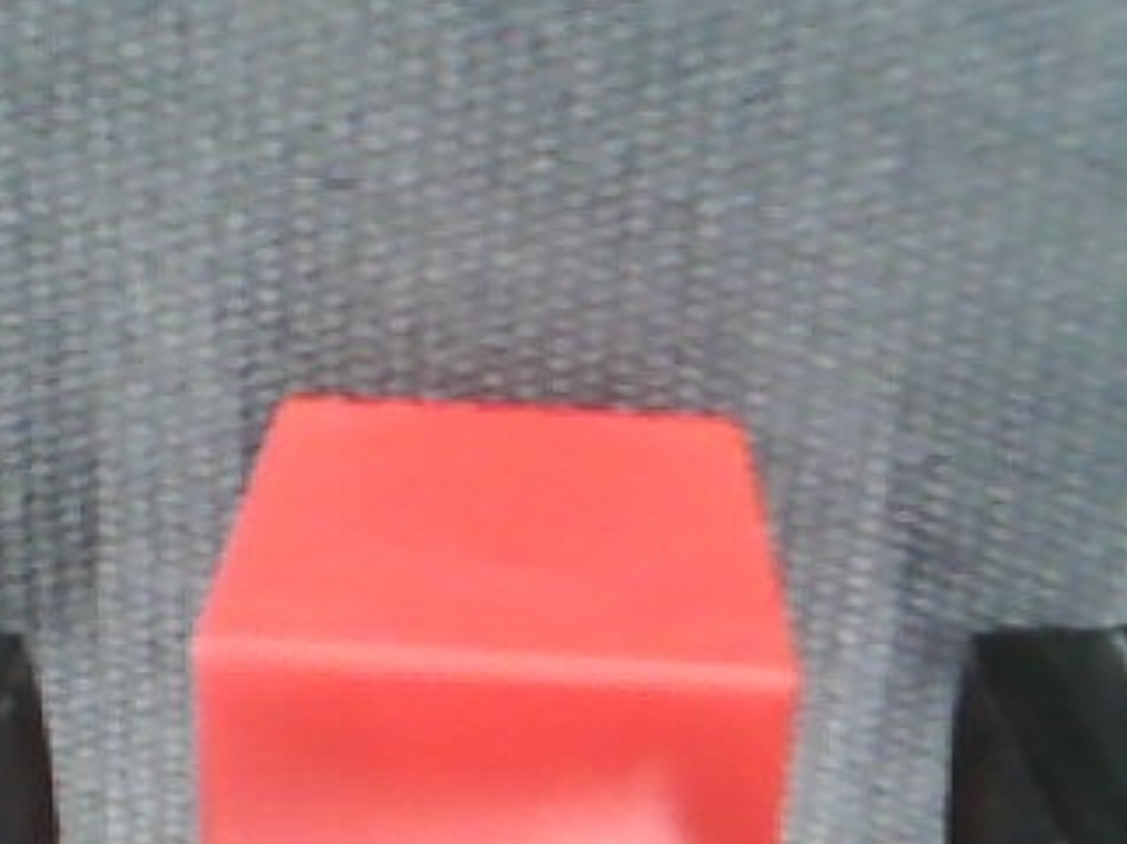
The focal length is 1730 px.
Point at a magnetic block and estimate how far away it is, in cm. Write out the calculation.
Position in the image: (498, 667)
Edge pixels: (201, 750), (781, 786)
Apparent size = sqrt((781 - 201)^2 + (786 - 750)^2) = 581 px
Actual size: about 3.3 cm
Distance from the camera = focal length * actual size / apparent size = 1730 * 3.3 / 581 = 9.8 cm
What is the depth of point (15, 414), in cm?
12.9
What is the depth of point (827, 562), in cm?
13.0
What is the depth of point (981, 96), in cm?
11.7
